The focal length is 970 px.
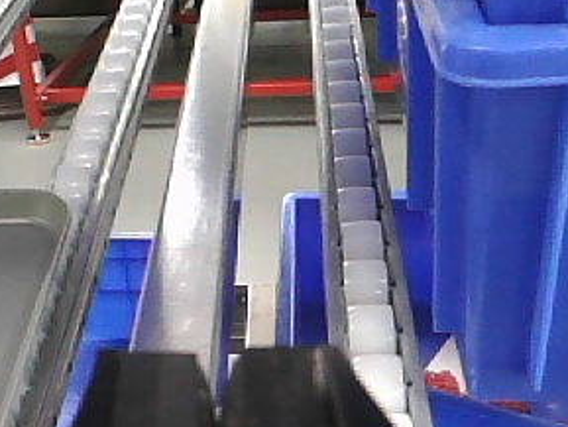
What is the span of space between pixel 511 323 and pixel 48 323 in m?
0.21

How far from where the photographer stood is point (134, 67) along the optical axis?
761 millimetres

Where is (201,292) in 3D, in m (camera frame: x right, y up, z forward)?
(-0.040, -0.038, 0.467)

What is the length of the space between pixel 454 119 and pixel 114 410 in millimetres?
293

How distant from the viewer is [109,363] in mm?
108

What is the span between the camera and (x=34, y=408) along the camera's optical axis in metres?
0.41

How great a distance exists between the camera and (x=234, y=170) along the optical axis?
1.969 feet

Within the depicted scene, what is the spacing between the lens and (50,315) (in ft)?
1.50

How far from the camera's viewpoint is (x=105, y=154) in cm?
60.5

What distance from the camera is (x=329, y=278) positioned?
52.7 centimetres

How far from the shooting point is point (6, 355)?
0.42 meters

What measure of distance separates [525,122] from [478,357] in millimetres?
107

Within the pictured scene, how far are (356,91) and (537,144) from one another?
355mm

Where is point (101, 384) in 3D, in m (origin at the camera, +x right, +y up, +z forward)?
(-0.019, -0.018, 0.104)

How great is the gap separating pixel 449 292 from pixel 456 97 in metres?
0.10

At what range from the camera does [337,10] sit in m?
0.91

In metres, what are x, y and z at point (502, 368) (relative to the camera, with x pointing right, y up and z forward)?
(0.088, -0.063, 0.413)

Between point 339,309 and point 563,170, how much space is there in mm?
157
